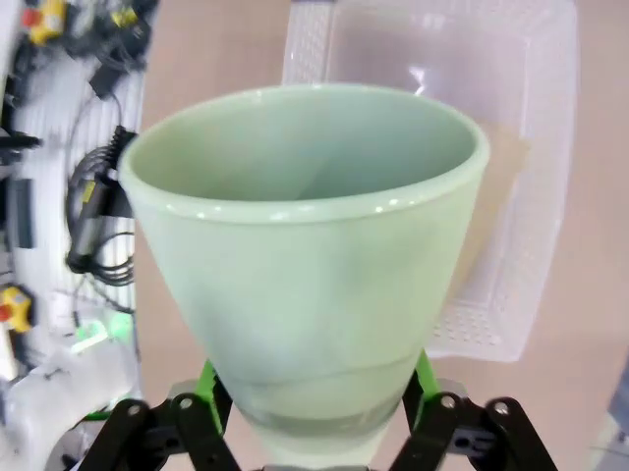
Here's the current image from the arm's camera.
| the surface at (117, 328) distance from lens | 561 mm |
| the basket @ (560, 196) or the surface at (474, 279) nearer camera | The basket @ (560, 196) |
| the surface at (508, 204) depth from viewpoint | 292 mm |
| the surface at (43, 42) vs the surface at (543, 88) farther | The surface at (43, 42) |
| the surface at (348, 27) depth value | 291 mm |
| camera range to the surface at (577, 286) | 288 mm |
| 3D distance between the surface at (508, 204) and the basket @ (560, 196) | 75 mm |
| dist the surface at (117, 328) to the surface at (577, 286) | 684 mm |
